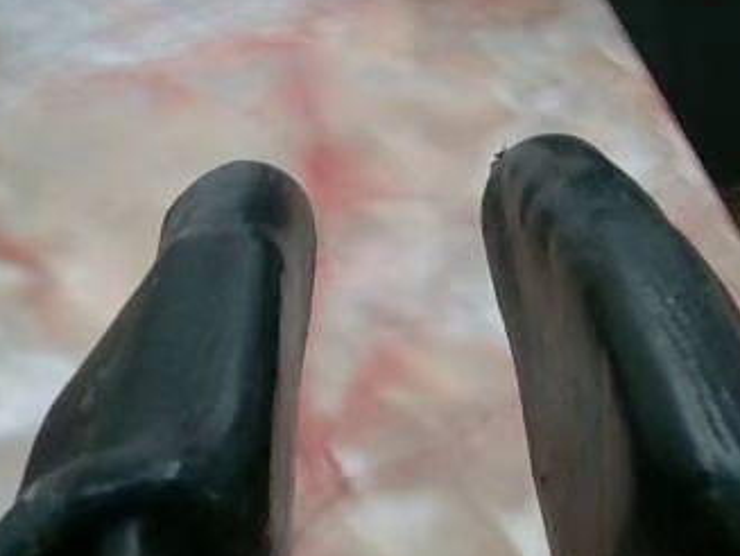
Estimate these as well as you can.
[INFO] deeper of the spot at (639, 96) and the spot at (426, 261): The spot at (639, 96).
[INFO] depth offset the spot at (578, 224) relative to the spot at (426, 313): -0.216 metres.
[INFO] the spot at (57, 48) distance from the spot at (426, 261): 0.360 metres.
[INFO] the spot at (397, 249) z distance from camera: 0.324 metres.
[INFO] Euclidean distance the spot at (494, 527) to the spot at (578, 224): 0.161 metres.
